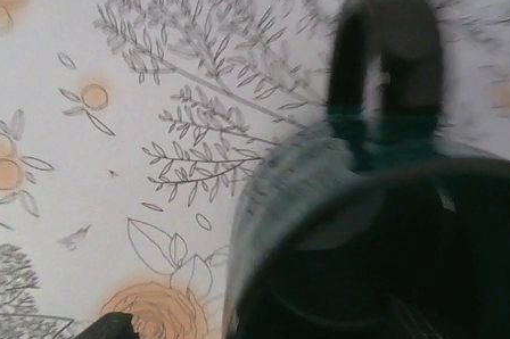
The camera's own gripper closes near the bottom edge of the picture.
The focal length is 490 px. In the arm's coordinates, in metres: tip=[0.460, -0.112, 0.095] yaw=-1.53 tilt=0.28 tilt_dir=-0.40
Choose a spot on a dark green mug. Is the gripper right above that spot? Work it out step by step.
Dark green mug: pixel (290, 217)
Spot straight below the gripper: (249, 220)
Gap right in the picture: about 0.004 m
Gap up in the picture: about 0.024 m
Picture right, in the arm's axes = (cos(yaw), sin(yaw)) = (cos(-1.53), sin(-1.53)) = (0.041, -0.999)
Picture up, in the arm's axes = (-sin(yaw), cos(yaw)) = (0.999, 0.041)
Move = gap right * picture right + gap up * picture up = 0.004 * (0.041, -0.999) + 0.024 * (0.999, 0.041) = (0.024, -0.003) m
Goal = tip + move = (0.460, -0.112) + (0.024, -0.003) = (0.484, -0.115) m
Length of the move = sqrt(0.024^2 + (-0.003)^2) = 0.024 m
Lined up (within 0.02 m)? 0.024 >= 0.02, so no
